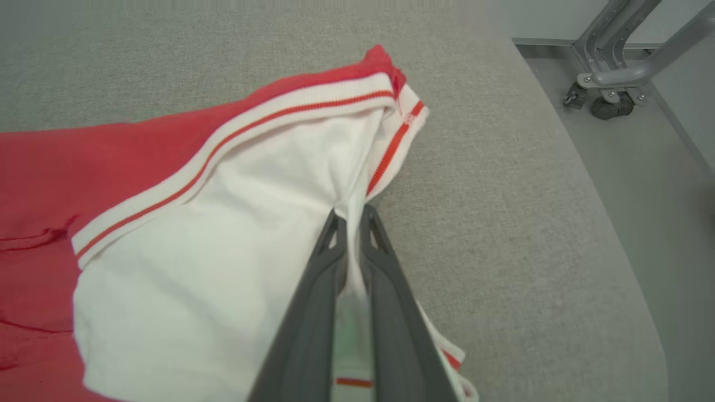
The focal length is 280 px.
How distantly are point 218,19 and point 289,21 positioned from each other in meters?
0.059

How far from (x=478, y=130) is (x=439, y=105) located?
0.112 feet

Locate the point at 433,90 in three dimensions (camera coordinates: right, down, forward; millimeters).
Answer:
(59, -82, 208)

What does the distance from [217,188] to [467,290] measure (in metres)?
0.145

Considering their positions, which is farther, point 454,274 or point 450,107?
point 450,107

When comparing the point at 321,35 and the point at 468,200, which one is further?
the point at 321,35

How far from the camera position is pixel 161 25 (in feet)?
0.708

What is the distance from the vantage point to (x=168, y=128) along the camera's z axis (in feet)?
0.559

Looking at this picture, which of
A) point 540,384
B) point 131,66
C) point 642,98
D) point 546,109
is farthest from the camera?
point 642,98

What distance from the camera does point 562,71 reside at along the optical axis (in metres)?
0.716

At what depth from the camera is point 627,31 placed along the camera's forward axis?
0.634 m

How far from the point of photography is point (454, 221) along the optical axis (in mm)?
168

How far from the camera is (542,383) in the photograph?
0.138m

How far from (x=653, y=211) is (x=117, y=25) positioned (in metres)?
0.966

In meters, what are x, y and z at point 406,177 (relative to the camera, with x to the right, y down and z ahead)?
(0.033, -0.013, 0.176)

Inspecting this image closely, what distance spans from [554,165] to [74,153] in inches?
12.12

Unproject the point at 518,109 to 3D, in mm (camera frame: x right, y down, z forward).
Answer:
(128, -70, 211)

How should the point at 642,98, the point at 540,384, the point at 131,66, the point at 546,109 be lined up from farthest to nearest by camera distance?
1. the point at 642,98
2. the point at 546,109
3. the point at 131,66
4. the point at 540,384

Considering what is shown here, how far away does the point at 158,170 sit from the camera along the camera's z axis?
14.8 centimetres

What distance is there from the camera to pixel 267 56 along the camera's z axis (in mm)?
207

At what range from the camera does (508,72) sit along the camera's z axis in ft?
0.750

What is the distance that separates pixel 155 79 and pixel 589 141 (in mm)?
848
